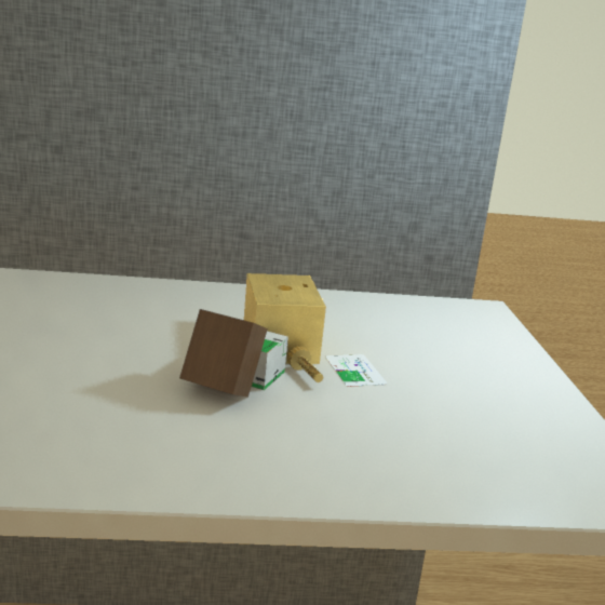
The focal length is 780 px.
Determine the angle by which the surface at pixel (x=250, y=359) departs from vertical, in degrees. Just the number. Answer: 0
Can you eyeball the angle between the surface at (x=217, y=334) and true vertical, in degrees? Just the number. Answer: 28
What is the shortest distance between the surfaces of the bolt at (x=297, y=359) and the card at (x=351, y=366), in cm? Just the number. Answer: 3
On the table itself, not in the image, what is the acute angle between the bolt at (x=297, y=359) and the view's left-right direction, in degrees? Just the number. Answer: 65
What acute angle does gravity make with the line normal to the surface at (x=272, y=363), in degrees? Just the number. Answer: 90
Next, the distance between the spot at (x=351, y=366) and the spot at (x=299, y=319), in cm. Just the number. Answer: 9
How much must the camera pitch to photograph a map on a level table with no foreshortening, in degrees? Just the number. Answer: 69
